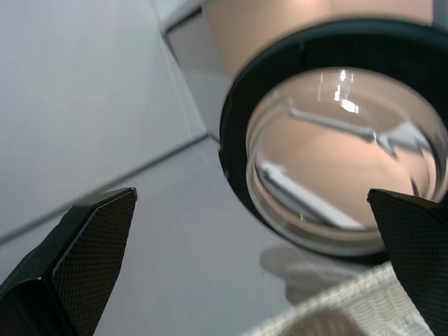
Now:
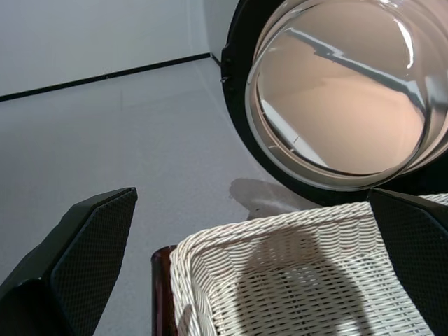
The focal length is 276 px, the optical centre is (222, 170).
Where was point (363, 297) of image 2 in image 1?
out of view
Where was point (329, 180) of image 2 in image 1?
[349, 245]
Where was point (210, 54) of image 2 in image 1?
[208, 135]
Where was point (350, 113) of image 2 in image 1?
[345, 180]
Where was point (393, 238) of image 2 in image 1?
on the gripper
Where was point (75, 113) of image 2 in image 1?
hidden
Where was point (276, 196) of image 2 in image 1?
[308, 259]
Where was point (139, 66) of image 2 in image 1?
[147, 163]
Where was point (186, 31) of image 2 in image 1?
[181, 123]
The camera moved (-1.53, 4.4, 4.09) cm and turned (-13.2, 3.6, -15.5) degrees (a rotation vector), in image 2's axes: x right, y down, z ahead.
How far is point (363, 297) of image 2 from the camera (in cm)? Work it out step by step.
Same point in image 1: out of view, so can't triangulate
Estimated depth ≈ 27.3 cm
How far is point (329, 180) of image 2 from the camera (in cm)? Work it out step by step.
Same point in image 1: (349, 245)
Lens distortion: small
Without the rotation = (349, 245) rotated by (13.2, -3.6, 15.5) degrees = (309, 206)
Parallax in y = 206 - 180 = 26 px
Pixels from centre = 206 - 170 = 36 px
Depth = (focal length · move down - pixels from centre · move ahead) / parallax = (276 · 4.4 - 36 · 4.09) / 26 = (1214.4 - 147.24) / 26 = 1067.16 / 26 = 41.0 cm
